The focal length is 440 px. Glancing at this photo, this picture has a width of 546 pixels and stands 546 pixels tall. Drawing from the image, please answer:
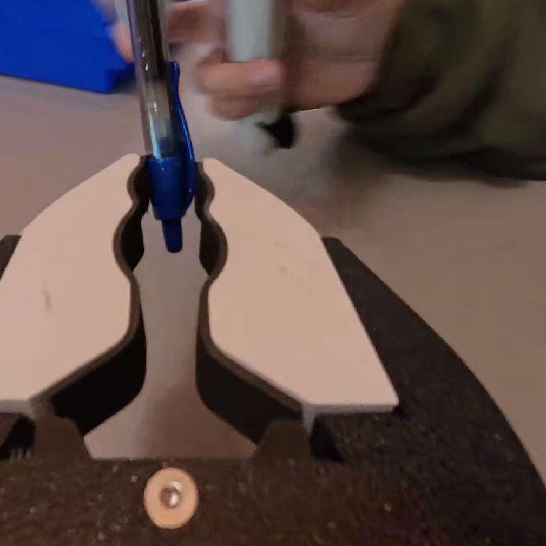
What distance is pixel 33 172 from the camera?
0.823 feet

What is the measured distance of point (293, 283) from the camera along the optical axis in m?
0.087

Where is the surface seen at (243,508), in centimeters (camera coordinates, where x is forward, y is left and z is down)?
(5.4, 0.4, 2.5)

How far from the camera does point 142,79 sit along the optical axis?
0.106 m

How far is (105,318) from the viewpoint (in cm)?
7.3

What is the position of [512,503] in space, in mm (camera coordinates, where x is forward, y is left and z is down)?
(65, -26, 26)

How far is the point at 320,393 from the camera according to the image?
2.79 inches

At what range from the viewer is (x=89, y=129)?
284mm

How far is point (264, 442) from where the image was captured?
0.207ft

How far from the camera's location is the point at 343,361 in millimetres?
76

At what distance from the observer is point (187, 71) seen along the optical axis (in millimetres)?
337

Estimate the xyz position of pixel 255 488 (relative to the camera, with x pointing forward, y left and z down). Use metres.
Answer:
(0.055, 0.003, 0.024)
